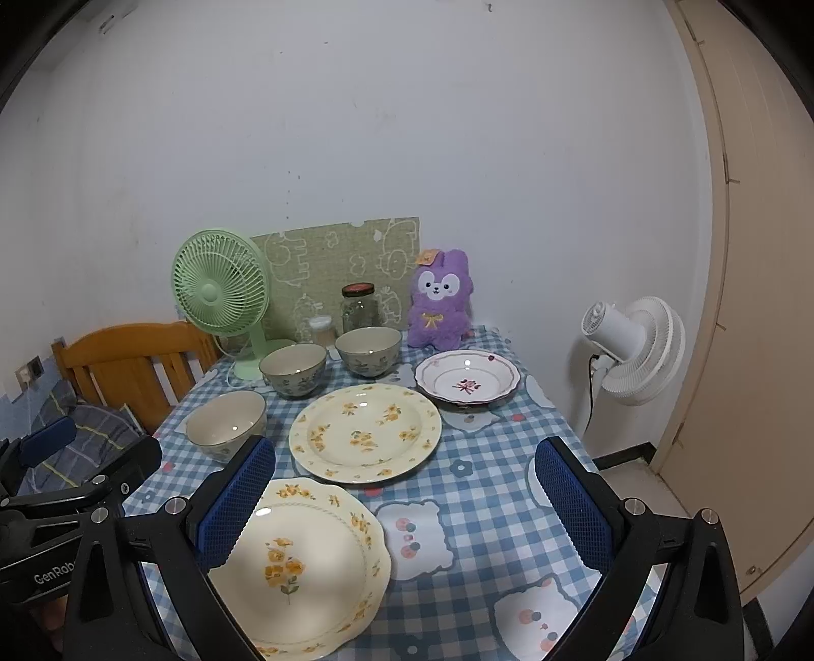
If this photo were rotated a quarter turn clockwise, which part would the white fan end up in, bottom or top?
Bottom
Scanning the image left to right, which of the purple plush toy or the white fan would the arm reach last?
The white fan
